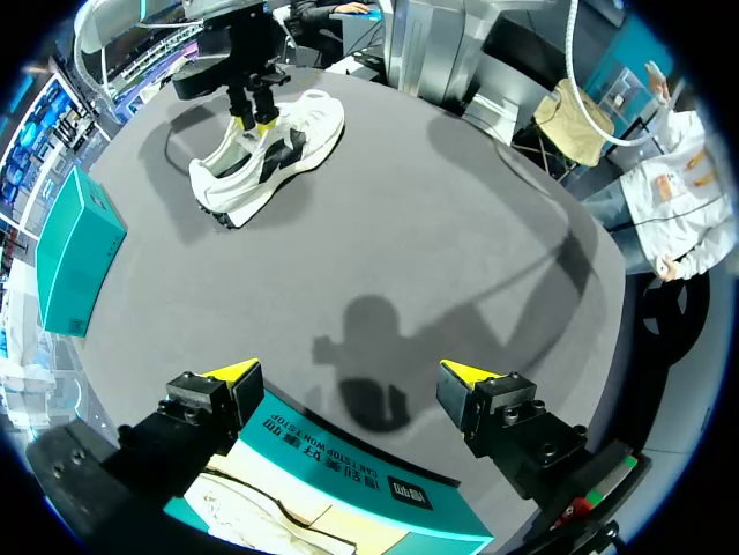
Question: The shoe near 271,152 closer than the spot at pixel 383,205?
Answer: yes

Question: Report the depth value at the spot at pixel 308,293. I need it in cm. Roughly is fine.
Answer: around 32 centimetres

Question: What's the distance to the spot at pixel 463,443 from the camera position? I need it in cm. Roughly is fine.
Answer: around 27 centimetres

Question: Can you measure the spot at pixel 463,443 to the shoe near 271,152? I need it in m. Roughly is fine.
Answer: around 0.50 metres

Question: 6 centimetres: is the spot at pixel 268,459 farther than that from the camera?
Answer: yes

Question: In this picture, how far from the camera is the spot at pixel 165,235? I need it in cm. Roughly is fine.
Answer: around 34 centimetres

